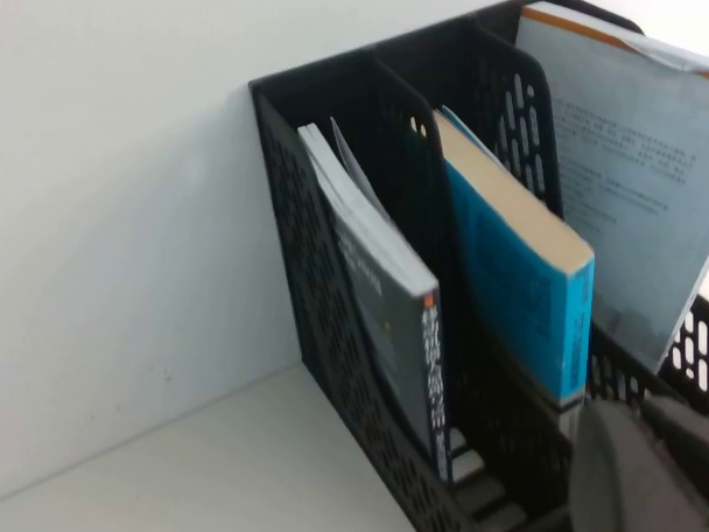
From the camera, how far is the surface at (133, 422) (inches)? The distance between the lens and the surface at (133, 422) is 23.8 inches.
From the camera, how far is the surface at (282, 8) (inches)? Relative to the camera, the surface at (282, 8) sits at a depth of 18.0 inches.
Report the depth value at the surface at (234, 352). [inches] The surface at (234, 352) is at a depth of 24.4 inches.
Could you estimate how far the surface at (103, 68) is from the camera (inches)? Seen from the camera, the surface at (103, 68) lies at a depth of 16.8 inches.
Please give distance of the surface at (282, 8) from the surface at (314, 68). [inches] The distance of the surface at (282, 8) from the surface at (314, 68) is about 1.7 inches.
